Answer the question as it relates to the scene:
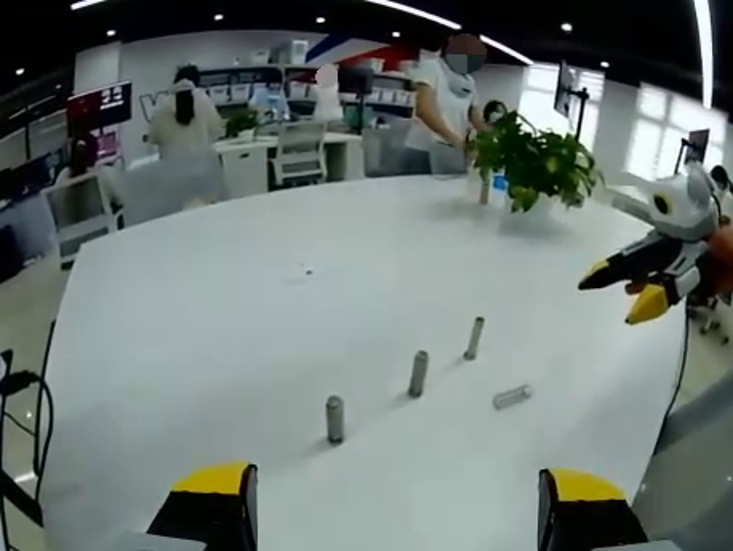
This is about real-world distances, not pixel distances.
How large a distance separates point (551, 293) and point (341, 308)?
1.284 feet

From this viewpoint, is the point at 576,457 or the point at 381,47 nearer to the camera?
the point at 576,457

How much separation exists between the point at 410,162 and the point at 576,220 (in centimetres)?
88.8

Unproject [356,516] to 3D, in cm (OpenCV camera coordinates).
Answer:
(-1.4, 19.3, 22.4)

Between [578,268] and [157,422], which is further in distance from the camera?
[578,268]

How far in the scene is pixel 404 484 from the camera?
253 millimetres

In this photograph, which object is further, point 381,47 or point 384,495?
point 381,47

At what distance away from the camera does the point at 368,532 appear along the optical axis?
0.693 ft

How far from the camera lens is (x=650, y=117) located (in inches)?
138.12

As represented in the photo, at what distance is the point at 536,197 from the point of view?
81.1 centimetres

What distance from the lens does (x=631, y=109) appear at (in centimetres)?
376.5

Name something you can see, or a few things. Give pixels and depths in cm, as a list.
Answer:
- potted plant [536, 165]: 76.7 cm

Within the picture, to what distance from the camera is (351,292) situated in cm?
54.1

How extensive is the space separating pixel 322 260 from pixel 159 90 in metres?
5.56

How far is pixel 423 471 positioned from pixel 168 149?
98.19 inches

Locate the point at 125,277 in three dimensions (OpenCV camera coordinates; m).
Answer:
(-0.500, -0.012, 0.573)

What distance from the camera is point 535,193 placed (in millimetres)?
805

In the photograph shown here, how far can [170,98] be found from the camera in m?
1.87
